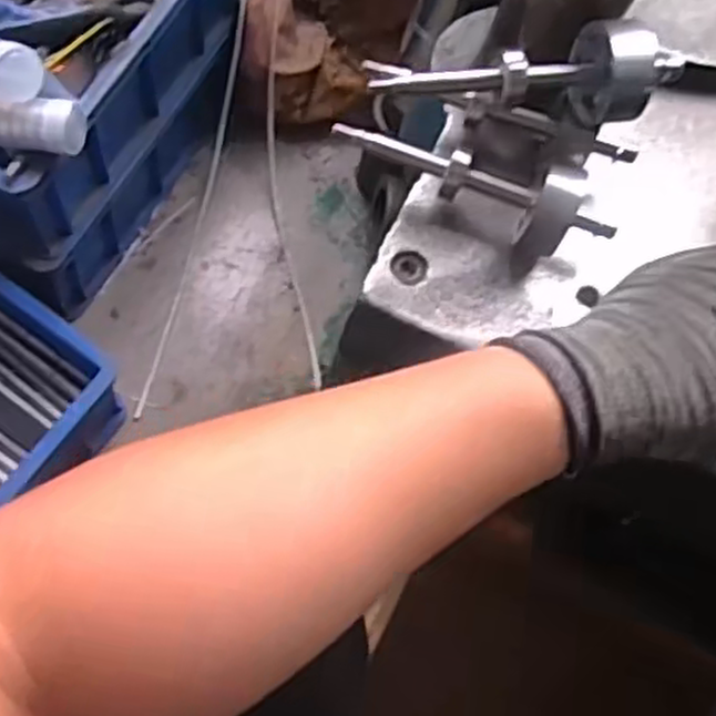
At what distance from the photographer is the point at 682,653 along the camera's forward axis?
2.583 feet

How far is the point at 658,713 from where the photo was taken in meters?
0.78

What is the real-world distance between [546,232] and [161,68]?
1.630 feet

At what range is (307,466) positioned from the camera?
11.74 inches

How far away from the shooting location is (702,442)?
0.35 meters

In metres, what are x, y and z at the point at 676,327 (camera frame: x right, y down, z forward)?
(0.123, -0.014, 0.350)

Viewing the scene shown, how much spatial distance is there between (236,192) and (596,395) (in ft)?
2.37

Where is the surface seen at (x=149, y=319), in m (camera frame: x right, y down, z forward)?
(-0.242, -0.046, 0.922)

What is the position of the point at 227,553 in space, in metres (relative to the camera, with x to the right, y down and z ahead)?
(-0.045, 0.064, 0.280)

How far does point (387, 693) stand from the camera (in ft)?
2.73

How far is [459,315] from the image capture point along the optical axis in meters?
0.48

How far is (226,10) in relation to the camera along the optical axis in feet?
2.84

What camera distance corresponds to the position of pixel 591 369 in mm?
339

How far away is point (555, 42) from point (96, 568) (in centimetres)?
37.1

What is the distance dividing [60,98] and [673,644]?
2.303 ft

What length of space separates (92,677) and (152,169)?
724 mm

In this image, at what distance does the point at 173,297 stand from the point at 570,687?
1.814ft

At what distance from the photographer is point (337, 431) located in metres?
0.31
